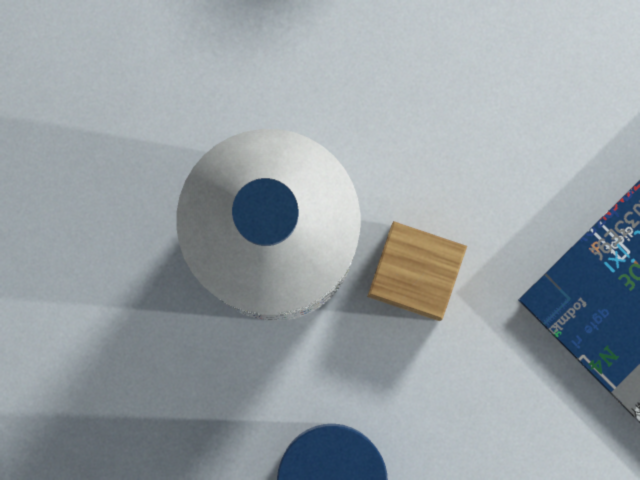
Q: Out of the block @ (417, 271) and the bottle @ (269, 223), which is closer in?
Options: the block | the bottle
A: the bottle
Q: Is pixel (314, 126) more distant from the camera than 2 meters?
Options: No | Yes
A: No
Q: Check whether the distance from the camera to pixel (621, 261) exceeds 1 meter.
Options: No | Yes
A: Yes
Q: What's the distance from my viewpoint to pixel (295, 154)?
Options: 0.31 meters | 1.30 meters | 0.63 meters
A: 1.30 meters
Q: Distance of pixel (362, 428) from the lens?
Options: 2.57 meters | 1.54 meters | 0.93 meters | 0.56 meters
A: 1.54 meters
